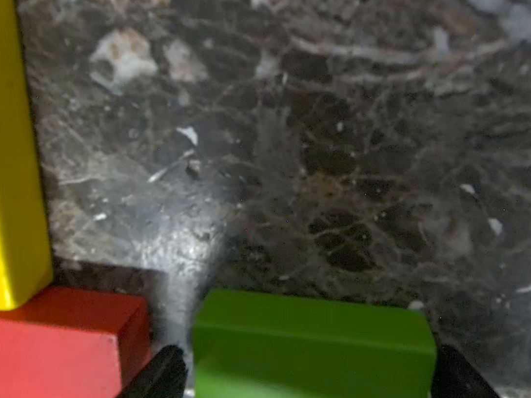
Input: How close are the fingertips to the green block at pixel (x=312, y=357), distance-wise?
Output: The green block at pixel (x=312, y=357) is 0.7in away.
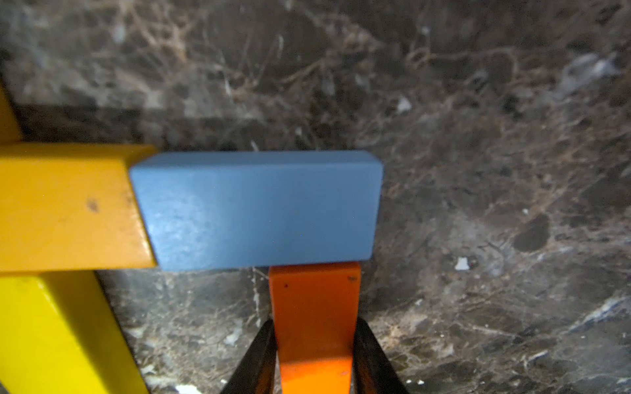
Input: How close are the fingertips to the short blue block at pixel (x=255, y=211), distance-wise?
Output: The short blue block at pixel (x=255, y=211) is 2.5in away.
